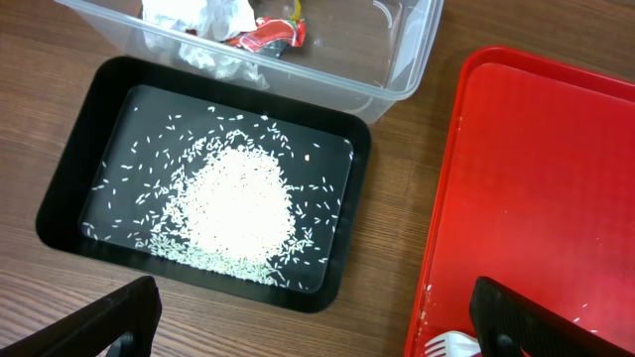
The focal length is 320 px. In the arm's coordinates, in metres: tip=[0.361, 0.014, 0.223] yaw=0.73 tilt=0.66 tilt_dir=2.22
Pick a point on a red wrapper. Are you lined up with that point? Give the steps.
Red wrapper: pixel (268, 36)
Where the gripper would land, going straight down: (302, 258)
Error right in the image ≈ -0.041 m
Error up in the image ≈ 0.231 m
Image right, in the arm's axes = (cos(yaw), sin(yaw)) = (cos(0.73), sin(0.73)) = (0.745, 0.667)
Image up, in the arm's axes = (-sin(yaw), cos(yaw)) = (-0.667, 0.745)
Move = error right * image right + error up * image up = -0.041 * (0.745, 0.667) + 0.231 * (-0.667, 0.745) = (-0.185, 0.145) m
Goal = tip + move = (0.361, 0.014) + (-0.185, 0.145) = (0.176, 0.159) m
Distance to move = sqrt((-0.185)^2 + 0.145^2) = 0.235 m
Lined up (within 0.02 m)? 0.235 >= 0.02, so no
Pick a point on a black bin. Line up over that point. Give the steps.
Black bin: pixel (60, 188)
Where the gripper would land, going straight down: (302, 258)
Error right in the image ≈ -0.228 m
Error up in the image ≈ 0.062 m
Image right, in the arm's axes = (cos(yaw), sin(yaw)) = (cos(0.73), sin(0.73)) = (0.745, 0.667)
Image up, in the arm's axes = (-sin(yaw), cos(yaw)) = (-0.667, 0.745)
Move = error right * image right + error up * image up = -0.228 * (0.745, 0.667) + 0.062 * (-0.667, 0.745) = (-0.211, -0.106) m
Goal = tip + move = (0.361, 0.014) + (-0.211, -0.106) = (0.150, -0.092) m
Distance to move = sqrt((-0.211)^2 + (-0.106)^2) = 0.236 m
Lined up to begin with (within 0.02 m)? 0.236 >= 0.02, so no
